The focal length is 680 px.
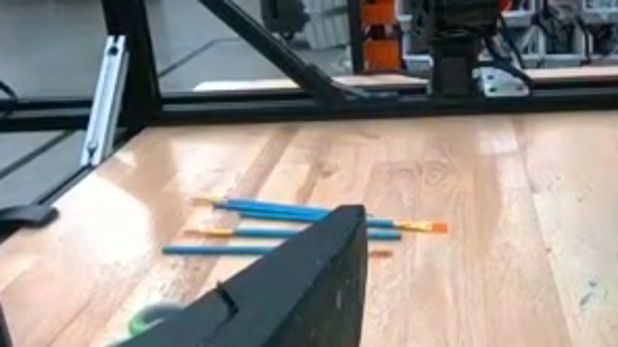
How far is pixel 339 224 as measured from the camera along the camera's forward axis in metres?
0.098

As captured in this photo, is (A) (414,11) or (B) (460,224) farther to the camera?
(A) (414,11)

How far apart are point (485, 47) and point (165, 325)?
71.2 centimetres

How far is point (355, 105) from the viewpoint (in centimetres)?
75.0

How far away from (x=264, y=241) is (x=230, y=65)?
3.019m

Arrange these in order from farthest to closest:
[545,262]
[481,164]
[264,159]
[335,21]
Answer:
1. [335,21]
2. [264,159]
3. [481,164]
4. [545,262]

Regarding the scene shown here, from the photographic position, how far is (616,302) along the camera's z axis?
39.2 cm

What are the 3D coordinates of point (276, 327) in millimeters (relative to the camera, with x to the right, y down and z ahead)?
(-3, 15, 69)

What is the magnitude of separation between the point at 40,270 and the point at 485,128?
414mm

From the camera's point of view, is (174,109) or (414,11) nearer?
(414,11)

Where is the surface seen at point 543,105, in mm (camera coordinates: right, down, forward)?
(256, -73, 709)

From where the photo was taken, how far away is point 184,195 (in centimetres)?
61.2

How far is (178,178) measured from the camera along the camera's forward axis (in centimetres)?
64.8

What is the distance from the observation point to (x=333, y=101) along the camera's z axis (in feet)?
2.486

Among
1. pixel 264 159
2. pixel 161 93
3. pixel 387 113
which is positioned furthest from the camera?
pixel 161 93

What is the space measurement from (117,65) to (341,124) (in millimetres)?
239

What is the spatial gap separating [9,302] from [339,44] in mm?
2515

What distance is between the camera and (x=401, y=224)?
1.686 ft

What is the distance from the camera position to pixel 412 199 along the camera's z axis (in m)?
0.555

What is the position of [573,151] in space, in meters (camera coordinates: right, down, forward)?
(0.246, -0.019, 0.604)

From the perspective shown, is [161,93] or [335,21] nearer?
[161,93]

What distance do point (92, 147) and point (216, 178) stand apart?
0.149 metres

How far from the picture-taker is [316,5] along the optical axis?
9.502 ft
